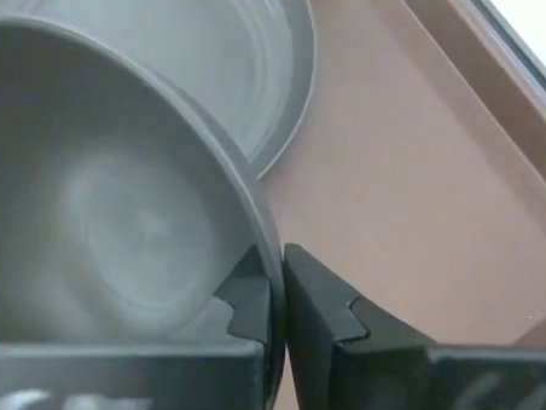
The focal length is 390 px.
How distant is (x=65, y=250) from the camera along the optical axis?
15.5cm

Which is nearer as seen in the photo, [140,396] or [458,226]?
[140,396]

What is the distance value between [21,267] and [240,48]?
197mm

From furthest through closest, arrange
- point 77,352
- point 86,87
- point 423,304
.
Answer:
point 423,304 > point 86,87 > point 77,352

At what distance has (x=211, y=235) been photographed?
0.141 metres

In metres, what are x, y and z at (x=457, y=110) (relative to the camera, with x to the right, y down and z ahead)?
(0.134, -0.069, 0.300)

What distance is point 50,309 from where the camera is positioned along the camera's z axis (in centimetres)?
15.1

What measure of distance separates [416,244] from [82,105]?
230mm

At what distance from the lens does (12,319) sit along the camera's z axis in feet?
0.476

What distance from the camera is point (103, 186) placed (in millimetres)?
153

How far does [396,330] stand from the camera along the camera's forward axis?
0.066 m

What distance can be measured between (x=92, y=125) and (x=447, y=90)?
0.260 meters

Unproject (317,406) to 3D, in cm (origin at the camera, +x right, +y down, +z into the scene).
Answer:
(0.8, 3.6, 7.0)

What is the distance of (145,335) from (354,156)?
0.195 meters

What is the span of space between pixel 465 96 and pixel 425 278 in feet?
0.454

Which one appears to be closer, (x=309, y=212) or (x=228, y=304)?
(x=228, y=304)

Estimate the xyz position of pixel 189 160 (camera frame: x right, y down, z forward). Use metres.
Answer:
(-0.030, -0.016, 0.136)

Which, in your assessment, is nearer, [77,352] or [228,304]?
[77,352]

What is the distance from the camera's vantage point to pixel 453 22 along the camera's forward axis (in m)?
0.301

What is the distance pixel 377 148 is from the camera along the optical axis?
29.0 cm

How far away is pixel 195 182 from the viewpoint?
0.459ft

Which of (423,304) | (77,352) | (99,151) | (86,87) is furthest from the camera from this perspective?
(423,304)

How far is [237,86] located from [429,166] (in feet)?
0.485
